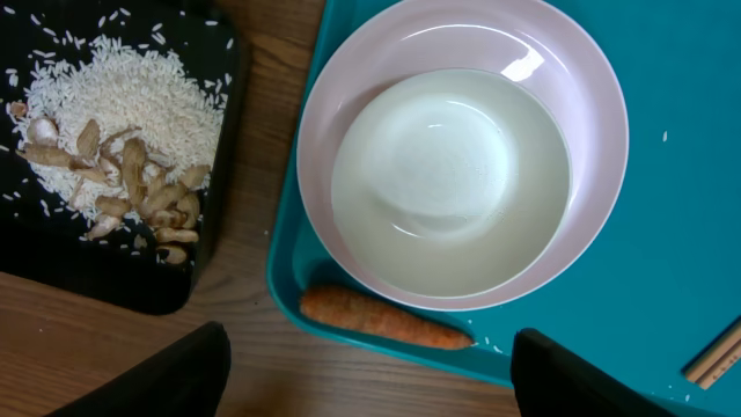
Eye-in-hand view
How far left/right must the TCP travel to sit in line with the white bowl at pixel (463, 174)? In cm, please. Probably 5.8 cm to the right.
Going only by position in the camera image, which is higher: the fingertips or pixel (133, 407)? In the camera image, the fingertips appear higher than pixel (133, 407).
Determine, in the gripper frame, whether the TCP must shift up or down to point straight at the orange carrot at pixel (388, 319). Shift down.
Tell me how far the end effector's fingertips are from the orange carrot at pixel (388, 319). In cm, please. Estimated at 15.8 cm.
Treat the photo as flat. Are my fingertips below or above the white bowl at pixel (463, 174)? The fingertips appear below the white bowl at pixel (463, 174) in the photo.
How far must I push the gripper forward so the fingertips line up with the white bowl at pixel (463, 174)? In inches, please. 6.0 in from the fingertips.
